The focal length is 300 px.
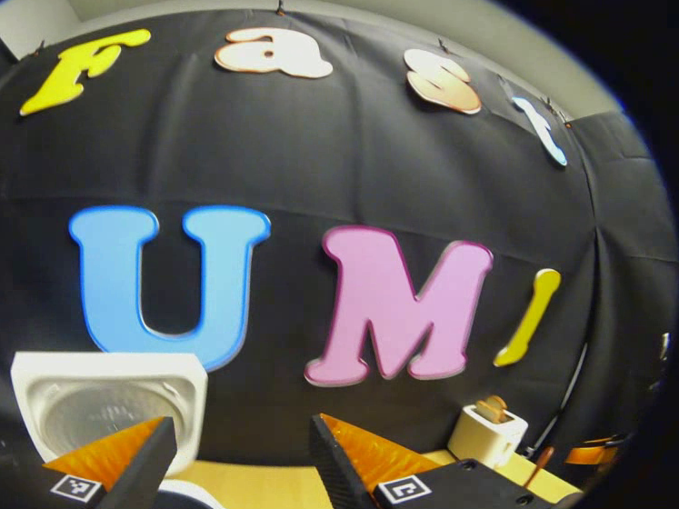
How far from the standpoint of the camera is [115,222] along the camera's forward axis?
0.359 m

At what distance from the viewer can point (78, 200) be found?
1.101ft

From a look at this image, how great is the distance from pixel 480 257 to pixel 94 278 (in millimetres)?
717

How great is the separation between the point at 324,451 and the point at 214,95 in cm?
56.8

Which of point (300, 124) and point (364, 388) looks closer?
point (300, 124)

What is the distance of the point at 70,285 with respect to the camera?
331 mm

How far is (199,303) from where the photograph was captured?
1.349 ft

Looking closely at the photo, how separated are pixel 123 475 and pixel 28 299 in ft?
1.791

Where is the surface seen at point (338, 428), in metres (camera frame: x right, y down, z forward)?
(0.006, 0.094, 0.119)

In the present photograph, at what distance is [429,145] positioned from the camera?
535 mm

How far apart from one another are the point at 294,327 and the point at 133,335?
0.275m

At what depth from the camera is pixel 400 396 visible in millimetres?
545

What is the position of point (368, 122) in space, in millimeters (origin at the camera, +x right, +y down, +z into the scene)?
(73, -278, 499)

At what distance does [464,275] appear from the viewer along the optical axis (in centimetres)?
54.5

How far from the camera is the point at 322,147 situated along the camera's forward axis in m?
0.471

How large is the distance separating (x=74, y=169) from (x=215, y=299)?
0.374 m

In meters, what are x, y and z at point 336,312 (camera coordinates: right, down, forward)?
(-0.002, 0.108, 0.478)

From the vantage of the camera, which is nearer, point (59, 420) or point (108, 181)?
point (59, 420)

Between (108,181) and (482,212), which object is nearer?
(108,181)

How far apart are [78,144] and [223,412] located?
0.644 metres

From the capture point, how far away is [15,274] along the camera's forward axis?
0.285 m
